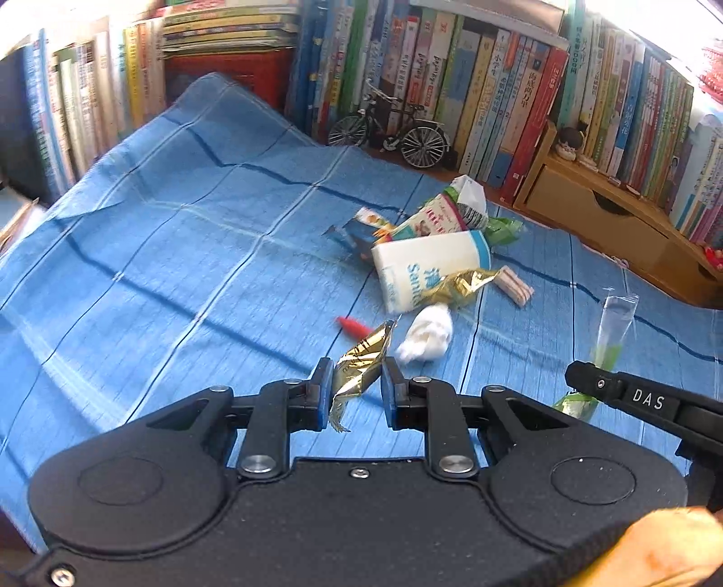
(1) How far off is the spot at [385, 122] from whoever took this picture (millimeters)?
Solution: 436 mm
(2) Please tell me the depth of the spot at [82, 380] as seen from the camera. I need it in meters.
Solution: 0.202 m
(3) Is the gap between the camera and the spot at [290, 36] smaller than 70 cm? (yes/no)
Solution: yes
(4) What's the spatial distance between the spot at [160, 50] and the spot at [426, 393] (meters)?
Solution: 0.581 m
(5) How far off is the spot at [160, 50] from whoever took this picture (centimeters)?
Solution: 36.3 cm
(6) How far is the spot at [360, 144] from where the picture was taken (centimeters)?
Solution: 45.1 cm
